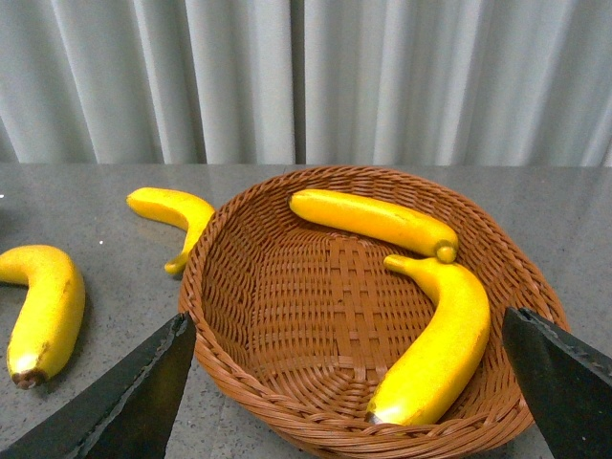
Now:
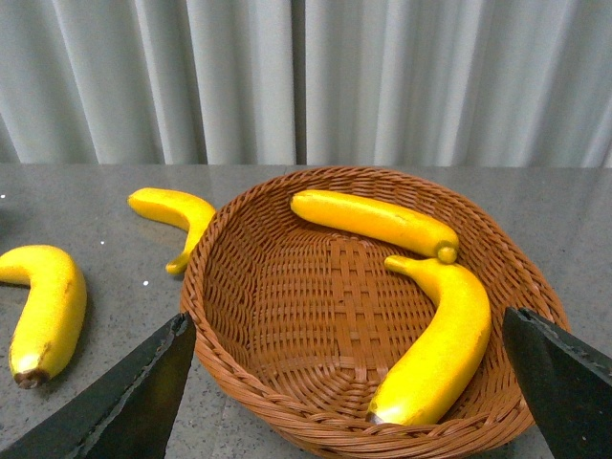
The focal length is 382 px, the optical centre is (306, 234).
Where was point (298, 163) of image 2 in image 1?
[298, 162]
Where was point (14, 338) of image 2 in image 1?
[12, 338]
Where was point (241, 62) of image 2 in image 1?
[240, 61]
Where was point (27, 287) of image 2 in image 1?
[25, 287]
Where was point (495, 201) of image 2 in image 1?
[495, 200]
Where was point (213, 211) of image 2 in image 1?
[212, 211]
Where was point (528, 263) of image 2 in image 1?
[527, 262]
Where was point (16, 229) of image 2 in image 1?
[15, 229]
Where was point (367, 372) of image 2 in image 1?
[366, 372]
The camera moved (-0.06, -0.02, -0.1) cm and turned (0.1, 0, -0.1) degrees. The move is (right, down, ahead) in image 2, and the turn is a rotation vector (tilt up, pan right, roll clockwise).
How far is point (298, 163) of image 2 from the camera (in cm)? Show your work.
In image 1: (298, 162)
Lens distortion: small
With the camera's turn undone = (298, 162) rotated by (-0.1, 0, 0.1) degrees = (298, 163)
Shift in x = 298 - 298 = 0 px, too small to triangulate
Depth: about 68.8 cm
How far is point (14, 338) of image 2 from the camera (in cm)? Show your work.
In image 1: (12, 338)
Lens distortion: small
With the camera's turn undone = (12, 338) rotated by (-0.1, 0, 0.1) degrees = (12, 338)
Shift in x = 12 - 14 = -2 px, too small to triangulate
Depth: about 26.7 cm
